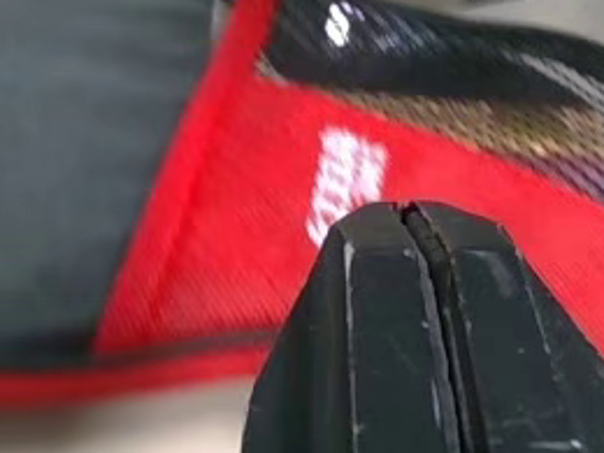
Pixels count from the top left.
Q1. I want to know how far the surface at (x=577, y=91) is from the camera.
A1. 23.9 cm

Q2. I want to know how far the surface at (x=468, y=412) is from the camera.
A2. 6.4 cm

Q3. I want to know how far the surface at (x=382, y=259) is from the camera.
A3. 7.7 cm

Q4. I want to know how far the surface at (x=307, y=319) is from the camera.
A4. 7.5 cm

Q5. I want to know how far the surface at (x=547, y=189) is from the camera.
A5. 21.9 cm

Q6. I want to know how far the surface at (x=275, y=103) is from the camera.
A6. 22.1 cm

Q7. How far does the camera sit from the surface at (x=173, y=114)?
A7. 21.6 cm

